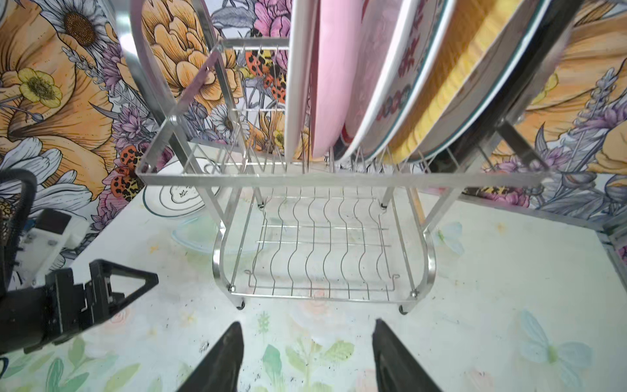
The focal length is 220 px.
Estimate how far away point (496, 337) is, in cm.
38.5
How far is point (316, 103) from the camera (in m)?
0.151
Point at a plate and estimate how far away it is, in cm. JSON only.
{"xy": [340, 14], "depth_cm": 11.9}
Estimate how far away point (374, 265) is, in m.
0.458
